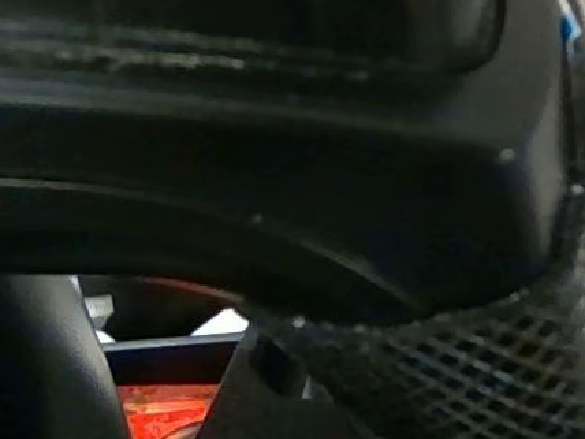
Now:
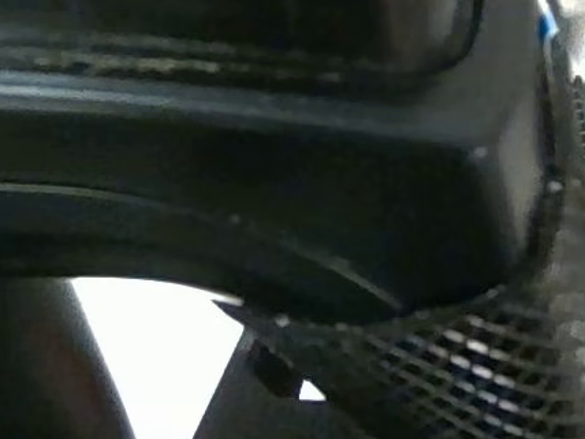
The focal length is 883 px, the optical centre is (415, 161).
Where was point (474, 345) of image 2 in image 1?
moved
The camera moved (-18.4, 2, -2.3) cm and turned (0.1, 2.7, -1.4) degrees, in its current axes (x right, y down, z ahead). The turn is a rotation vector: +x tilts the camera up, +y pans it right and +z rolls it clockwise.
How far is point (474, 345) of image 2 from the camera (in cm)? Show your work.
Same point in image 1: it moved, so can't triangulate
Depth by eye ≈ 6.0 cm
